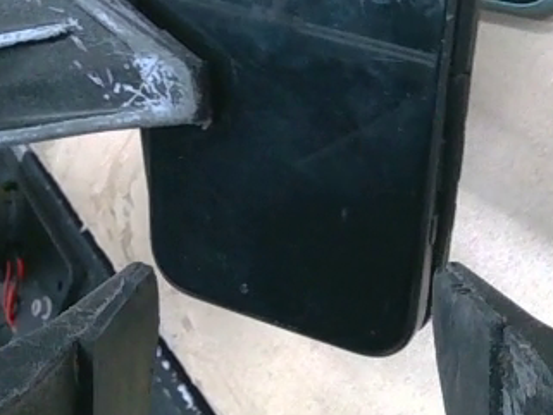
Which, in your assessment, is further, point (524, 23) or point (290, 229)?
point (524, 23)

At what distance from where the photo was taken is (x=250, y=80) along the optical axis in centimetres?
15.7

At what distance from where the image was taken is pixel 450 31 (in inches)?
5.22

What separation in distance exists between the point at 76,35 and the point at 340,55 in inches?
2.34

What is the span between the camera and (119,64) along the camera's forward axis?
0.528 feet

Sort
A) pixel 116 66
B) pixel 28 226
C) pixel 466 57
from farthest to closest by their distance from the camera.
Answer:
1. pixel 28 226
2. pixel 116 66
3. pixel 466 57

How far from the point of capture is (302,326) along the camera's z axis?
0.17m

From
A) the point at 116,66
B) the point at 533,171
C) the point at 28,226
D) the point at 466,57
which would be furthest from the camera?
the point at 28,226

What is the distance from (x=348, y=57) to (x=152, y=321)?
0.204 ft

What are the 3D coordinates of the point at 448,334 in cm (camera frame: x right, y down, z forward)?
(3.1, 2.3, 13.2)

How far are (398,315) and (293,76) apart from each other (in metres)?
0.05

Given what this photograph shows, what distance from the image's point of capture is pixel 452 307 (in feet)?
0.42

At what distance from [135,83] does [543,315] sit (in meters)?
0.14

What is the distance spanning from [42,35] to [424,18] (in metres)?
0.09

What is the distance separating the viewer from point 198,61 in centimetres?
15.8

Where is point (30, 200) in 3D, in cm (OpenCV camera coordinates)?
(-15.7, -0.5, 48.4)

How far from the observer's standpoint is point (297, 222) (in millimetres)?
163

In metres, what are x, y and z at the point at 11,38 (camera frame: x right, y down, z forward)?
(-0.059, -0.038, 0.169)

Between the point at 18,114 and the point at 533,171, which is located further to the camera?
the point at 533,171

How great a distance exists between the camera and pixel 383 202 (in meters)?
0.15

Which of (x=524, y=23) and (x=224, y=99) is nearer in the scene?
(x=224, y=99)

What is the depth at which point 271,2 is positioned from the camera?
14.8 cm

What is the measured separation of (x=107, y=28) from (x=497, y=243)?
0.462ft
